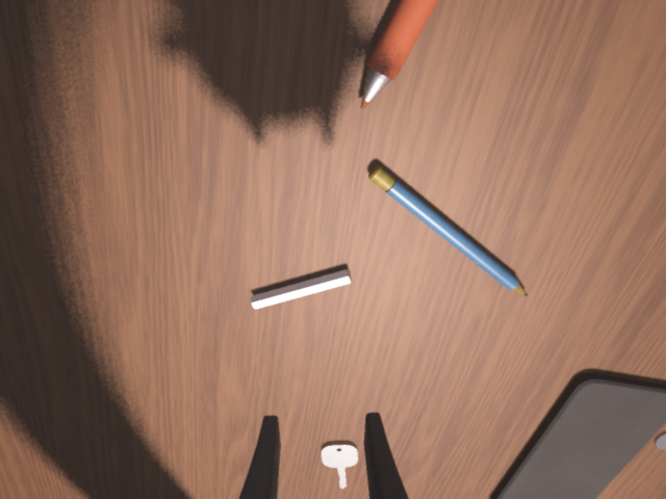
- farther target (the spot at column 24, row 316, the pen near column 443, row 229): the spot at column 24, row 316
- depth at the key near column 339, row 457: 31.8 centimeters
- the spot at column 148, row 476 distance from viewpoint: 33.4 centimeters
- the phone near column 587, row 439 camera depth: 30.0 centimeters
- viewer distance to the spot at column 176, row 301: 24.8 centimeters
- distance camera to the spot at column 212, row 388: 28.5 centimeters
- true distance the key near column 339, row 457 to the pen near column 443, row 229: 20.0 centimeters
